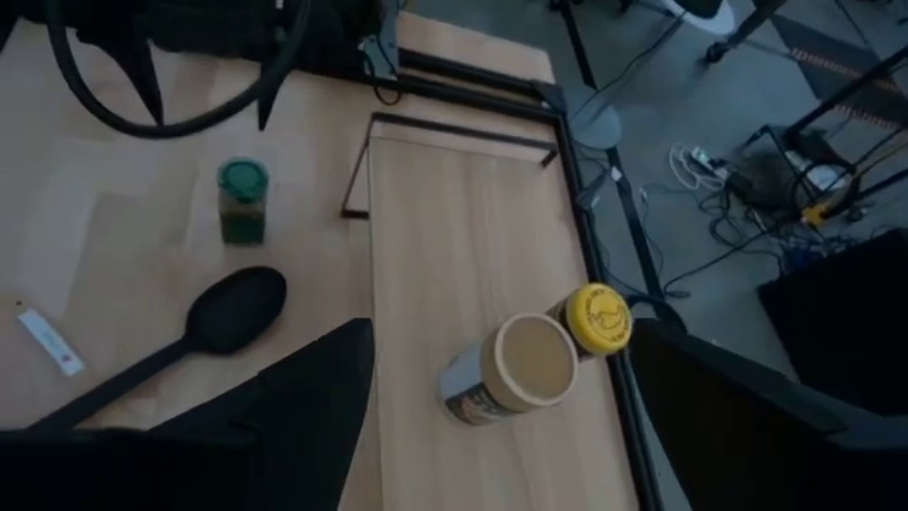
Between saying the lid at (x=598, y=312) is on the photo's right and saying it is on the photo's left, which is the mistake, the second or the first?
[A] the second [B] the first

[A]

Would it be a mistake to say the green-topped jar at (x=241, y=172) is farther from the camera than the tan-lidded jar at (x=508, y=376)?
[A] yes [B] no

[B]

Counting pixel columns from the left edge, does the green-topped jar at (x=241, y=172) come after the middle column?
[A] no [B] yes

[A]

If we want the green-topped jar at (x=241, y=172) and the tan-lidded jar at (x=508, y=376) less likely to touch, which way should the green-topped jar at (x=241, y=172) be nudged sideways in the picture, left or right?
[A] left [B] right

[A]

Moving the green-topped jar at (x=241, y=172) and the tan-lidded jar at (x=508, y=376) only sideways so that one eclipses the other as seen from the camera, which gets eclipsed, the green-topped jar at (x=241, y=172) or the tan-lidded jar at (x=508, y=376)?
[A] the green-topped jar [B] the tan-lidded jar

[A]

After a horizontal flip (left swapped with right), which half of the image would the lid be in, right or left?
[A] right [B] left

[B]

